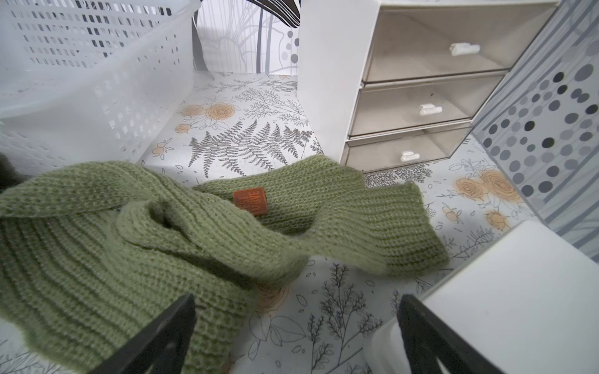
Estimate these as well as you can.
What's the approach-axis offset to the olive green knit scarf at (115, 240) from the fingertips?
Estimated 56 mm.
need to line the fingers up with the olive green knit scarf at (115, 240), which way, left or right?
Left, as far as I can tell.
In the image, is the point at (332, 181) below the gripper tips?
No.
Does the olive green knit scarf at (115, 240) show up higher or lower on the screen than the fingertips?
The olive green knit scarf at (115, 240) is higher in the frame.
